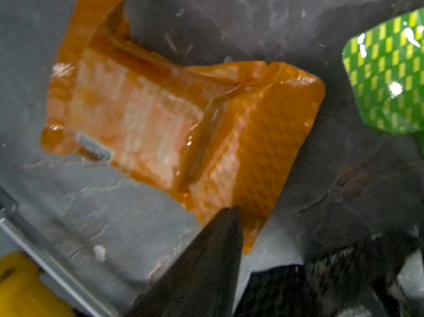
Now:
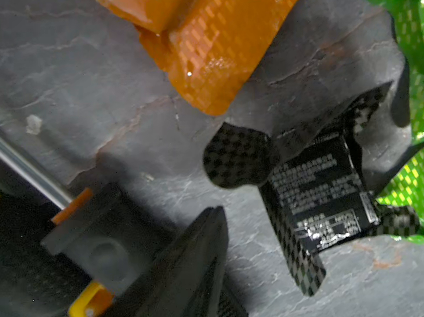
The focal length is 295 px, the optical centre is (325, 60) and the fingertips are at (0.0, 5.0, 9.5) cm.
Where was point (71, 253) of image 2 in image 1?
out of view
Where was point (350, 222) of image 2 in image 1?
out of view
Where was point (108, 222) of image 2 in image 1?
out of view
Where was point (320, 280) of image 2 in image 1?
out of view
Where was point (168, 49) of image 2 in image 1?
[189, 196]
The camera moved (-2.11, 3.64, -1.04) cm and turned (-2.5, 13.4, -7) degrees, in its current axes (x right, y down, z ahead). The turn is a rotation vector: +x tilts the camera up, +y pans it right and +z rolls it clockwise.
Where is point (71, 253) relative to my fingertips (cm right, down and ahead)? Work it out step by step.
In image 1: out of view, so can't triangulate
Depth by eye ≈ 10.4 cm
Right of the camera ≈ -9.0 cm
Down from the camera ≈ 6.4 cm
Offset = (right, down, depth) - fingertips = (-9.0, 6.4, 10.4) - (0.0, 5.0, 9.5) = (-9.0, 1.4, 0.9) cm
If I closed now, would that point be between the fingertips? no
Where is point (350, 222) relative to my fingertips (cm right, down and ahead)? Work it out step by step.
In image 1: out of view, so can't triangulate
Depth by eye ≈ 10.5 cm
Right of the camera ≈ 0.9 cm
Down from the camera ≈ 5.4 cm
Offset = (right, down, depth) - fingertips = (0.9, 5.4, 10.5) - (0.0, 5.0, 9.5) = (0.9, 0.4, 1.0) cm
If I closed now, would that point be between the fingertips? maybe
